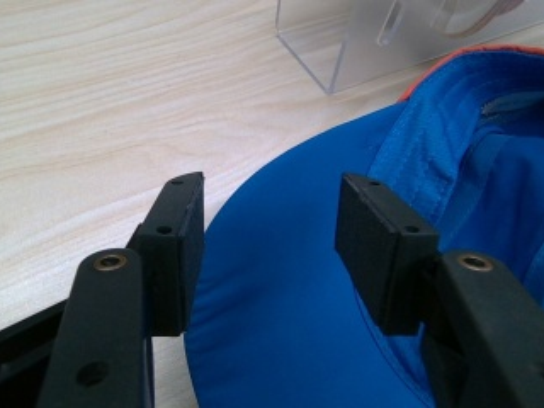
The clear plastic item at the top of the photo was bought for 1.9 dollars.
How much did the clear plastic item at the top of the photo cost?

The clear plastic item cost 1.9 dollars.

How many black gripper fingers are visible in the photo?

Two fingers

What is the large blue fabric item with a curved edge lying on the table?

It is a blue hat with a brim.

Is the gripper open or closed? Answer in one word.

Open

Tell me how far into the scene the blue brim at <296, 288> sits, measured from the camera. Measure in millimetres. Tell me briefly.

The blue brim at <296, 288> sits about 136 mm away.

